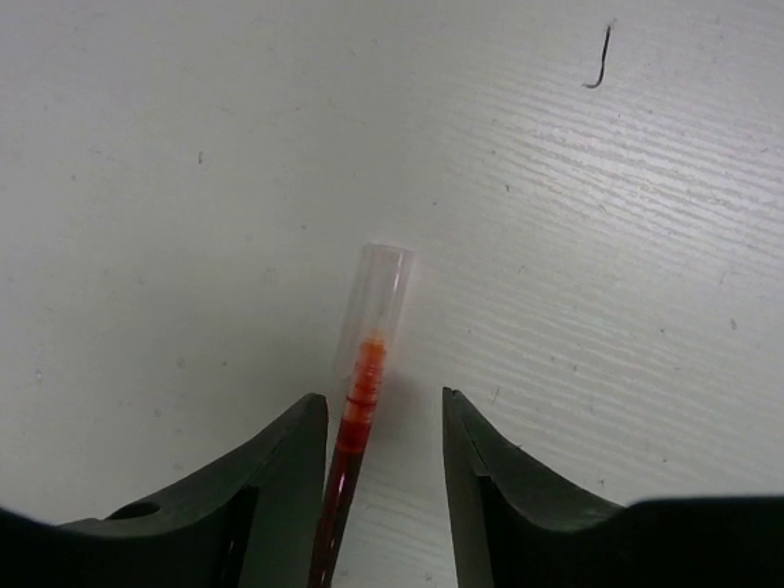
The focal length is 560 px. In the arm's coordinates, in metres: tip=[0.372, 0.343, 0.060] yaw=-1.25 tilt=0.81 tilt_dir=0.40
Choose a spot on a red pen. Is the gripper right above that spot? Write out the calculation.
Red pen: pixel (374, 310)
Where the gripper would land: (395, 385)
Gap right in the image ≈ -0.006 m
Gap up in the image ≈ 0.024 m
Image right, in the arm's axes = (cos(yaw), sin(yaw)) = (cos(-1.25), sin(-1.25)) = (0.315, -0.949)
Image up, in the arm's axes = (-sin(yaw), cos(yaw)) = (0.949, 0.315)
Move = gap right × image right + gap up × image up = -0.006 × (0.315, -0.949) + 0.024 × (0.949, 0.315) = (0.021, 0.013) m
New position = tip + move = (0.372, 0.343) + (0.021, 0.013) = (0.393, 0.356) m
Distance to move = √(0.021² + 0.013²) = 0.025 m
Lined up (within 0.02 m)? 0.025 ≥ 0.02, so no
